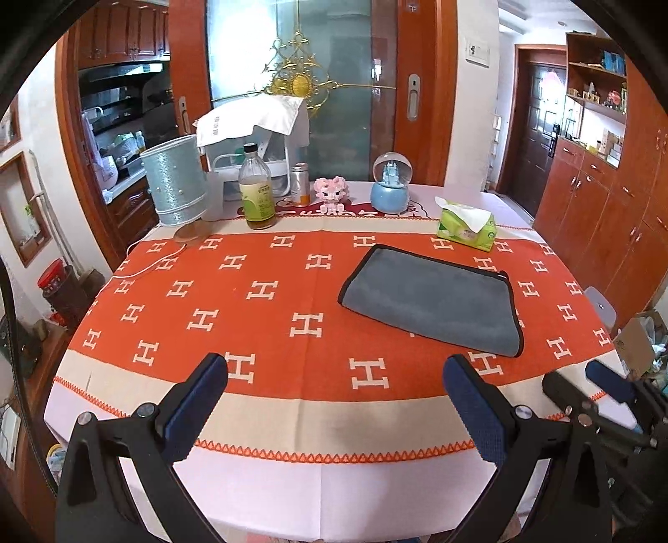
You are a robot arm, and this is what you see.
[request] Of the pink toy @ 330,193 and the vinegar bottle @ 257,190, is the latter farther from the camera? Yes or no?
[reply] no
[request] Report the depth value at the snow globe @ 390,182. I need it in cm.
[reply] 59.3
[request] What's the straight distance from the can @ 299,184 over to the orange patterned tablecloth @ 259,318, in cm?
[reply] 39.2
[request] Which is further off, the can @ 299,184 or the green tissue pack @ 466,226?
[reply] can
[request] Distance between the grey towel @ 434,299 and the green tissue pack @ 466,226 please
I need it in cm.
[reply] 21.3
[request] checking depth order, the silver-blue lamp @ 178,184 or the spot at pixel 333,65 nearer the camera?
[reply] silver-blue lamp @ 178,184
